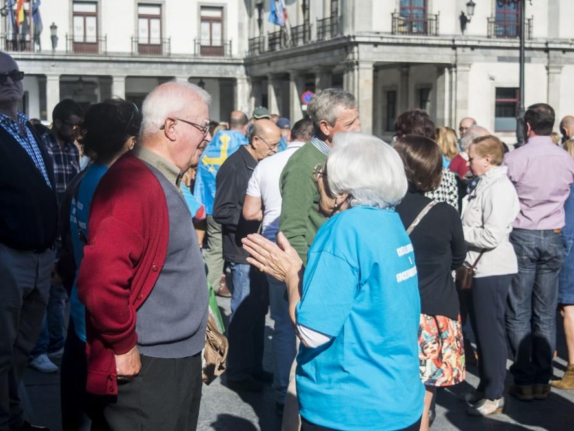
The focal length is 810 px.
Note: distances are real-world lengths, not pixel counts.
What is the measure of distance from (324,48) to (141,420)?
31607 millimetres

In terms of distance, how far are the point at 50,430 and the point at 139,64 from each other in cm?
3958

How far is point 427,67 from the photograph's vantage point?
3468cm

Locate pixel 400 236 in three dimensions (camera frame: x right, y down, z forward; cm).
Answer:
(43, 8, 308)

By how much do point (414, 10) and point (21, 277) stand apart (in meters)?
31.2

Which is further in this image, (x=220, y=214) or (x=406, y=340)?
(x=220, y=214)

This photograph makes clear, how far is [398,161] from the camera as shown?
3.11 meters

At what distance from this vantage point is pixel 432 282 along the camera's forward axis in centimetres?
434

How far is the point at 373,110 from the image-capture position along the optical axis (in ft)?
125

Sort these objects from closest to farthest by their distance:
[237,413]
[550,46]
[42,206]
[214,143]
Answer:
[42,206] → [237,413] → [214,143] → [550,46]

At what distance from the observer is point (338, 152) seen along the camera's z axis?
3114 millimetres

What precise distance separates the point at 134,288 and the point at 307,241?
177 centimetres

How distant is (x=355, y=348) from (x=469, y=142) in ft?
17.9

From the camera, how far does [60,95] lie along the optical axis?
4508 centimetres

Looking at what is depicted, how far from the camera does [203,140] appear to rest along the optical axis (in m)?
3.18

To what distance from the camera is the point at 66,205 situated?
14.1 ft

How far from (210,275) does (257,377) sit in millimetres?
2493

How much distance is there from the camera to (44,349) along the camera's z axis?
642cm

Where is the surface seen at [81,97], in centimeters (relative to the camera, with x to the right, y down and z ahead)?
(-1152, -657, 4528)

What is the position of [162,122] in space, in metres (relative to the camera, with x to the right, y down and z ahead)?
(-0.47, -0.35, 3.06)

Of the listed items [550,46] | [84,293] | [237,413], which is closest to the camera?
[84,293]

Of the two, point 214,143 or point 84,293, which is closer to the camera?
point 84,293

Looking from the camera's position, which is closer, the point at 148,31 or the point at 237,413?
the point at 237,413
